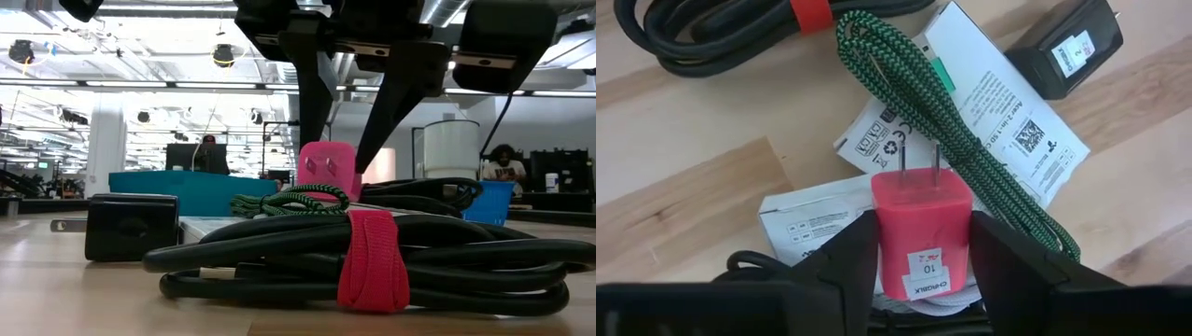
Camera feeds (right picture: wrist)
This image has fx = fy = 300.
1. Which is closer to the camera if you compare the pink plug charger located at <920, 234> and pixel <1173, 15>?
the pink plug charger located at <920, 234>
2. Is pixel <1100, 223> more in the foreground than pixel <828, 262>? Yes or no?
no
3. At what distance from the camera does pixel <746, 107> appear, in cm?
approximately 13.5 cm
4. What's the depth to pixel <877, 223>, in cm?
approximately 9.6 cm
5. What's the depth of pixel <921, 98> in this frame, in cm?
approximately 11.9 cm
